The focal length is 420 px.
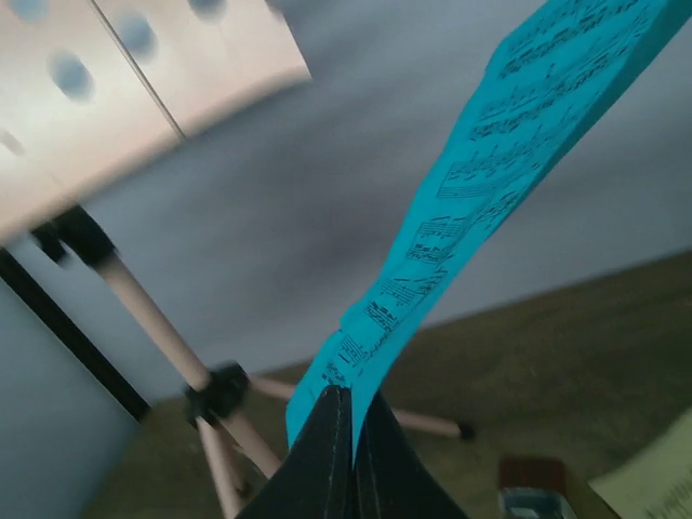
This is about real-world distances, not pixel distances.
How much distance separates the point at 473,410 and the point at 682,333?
26.9 cm

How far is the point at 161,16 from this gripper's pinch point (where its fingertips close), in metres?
0.219

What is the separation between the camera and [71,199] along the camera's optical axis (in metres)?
0.239

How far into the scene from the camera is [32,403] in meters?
0.800

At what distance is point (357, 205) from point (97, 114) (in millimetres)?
463

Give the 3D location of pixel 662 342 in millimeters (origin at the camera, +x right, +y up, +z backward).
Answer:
(389, -101, -510)

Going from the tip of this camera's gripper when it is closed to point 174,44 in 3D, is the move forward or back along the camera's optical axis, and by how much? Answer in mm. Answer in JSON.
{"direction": "forward", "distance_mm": 120}

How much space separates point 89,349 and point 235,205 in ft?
1.695

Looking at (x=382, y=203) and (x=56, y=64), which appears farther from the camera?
(x=382, y=203)

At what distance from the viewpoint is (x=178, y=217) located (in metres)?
0.724

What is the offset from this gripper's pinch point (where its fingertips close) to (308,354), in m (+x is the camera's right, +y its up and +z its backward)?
(-0.071, -0.151, -0.733)

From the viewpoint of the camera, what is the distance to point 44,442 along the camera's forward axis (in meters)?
0.799

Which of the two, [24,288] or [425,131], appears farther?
[24,288]

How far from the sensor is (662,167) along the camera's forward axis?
57.0 cm

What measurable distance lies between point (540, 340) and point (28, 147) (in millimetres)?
614

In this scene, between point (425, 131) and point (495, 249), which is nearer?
point (425, 131)

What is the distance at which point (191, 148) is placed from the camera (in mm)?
659

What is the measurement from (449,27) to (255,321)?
0.583m

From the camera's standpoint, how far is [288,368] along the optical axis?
2.736 feet

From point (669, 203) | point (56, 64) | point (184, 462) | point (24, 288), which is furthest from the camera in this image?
point (24, 288)

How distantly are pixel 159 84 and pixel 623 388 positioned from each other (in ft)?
1.807

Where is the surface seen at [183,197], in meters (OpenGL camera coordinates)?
(-0.269, 0.104, -0.703)

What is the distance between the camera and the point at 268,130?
62.6 centimetres

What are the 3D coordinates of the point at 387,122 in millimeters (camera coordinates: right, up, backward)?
(62, 193, -595)

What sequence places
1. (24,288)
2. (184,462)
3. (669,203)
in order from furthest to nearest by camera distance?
(24,288) > (184,462) > (669,203)

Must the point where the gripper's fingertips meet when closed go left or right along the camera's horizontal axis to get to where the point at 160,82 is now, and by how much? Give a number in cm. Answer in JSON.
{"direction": "left", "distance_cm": 9.8}

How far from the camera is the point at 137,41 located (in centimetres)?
21.7
